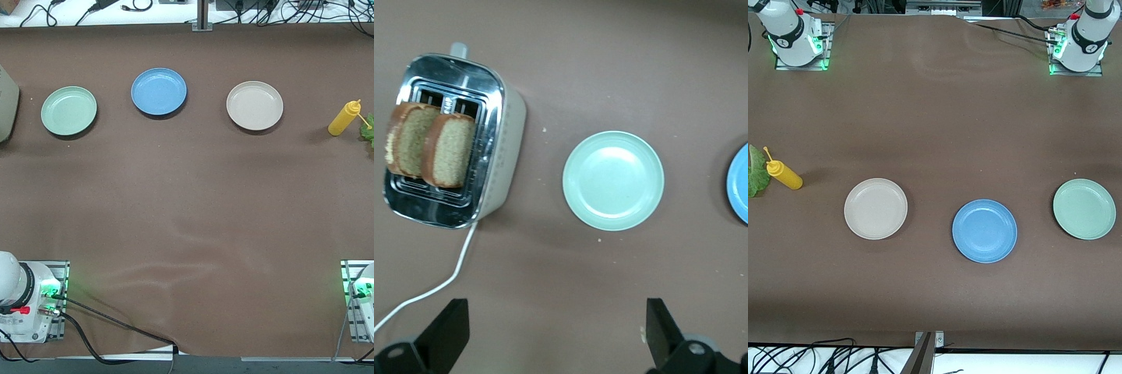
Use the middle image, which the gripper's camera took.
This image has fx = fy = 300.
Question: distance camera the point at column 575, row 280
Answer: Roughly 643 millimeters.

Question: Could you figure out which of the silver toaster at column 500, row 155 and the mint-green plate at column 613, row 180 is farther away?
Answer: I'd go with the mint-green plate.

Question: Could you estimate how far the point at column 454, row 156 is from the camera?
Answer: Estimated at 437 millimeters.

Question: In this picture, how far from the camera is the point at column 437, row 189?
Answer: Maybe 457 millimeters.

